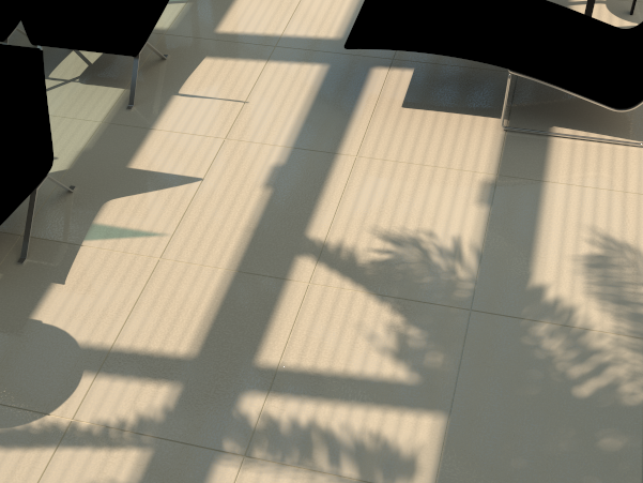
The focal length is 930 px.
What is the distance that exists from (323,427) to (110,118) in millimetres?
2820

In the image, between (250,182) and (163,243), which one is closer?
(163,243)

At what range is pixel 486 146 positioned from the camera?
225 inches

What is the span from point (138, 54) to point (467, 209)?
234 centimetres

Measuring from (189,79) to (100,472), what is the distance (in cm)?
318

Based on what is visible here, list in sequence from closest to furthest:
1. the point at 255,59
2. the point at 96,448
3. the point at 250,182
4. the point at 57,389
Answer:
the point at 96,448 → the point at 57,389 → the point at 250,182 → the point at 255,59

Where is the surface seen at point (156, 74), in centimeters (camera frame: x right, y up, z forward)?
(-111, 111, 637)

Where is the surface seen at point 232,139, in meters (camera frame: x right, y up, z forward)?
(-0.55, 0.62, 5.79)

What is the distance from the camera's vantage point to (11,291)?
187 inches

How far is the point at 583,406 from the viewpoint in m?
4.19

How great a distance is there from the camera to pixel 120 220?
5199 mm

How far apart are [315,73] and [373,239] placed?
172 cm

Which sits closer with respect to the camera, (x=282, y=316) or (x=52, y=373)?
(x=52, y=373)

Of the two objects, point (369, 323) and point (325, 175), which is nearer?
point (369, 323)

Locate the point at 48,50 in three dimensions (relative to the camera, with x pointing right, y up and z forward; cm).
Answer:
(-192, 133, 663)

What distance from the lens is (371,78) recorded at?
6300mm

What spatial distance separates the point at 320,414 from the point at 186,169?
6.60 ft

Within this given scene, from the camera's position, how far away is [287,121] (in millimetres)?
5927

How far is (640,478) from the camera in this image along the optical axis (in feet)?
12.8

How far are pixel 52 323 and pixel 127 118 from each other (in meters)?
1.83

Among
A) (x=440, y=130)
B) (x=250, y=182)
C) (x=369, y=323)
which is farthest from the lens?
(x=440, y=130)

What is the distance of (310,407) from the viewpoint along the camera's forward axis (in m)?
4.17

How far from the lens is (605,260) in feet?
16.2
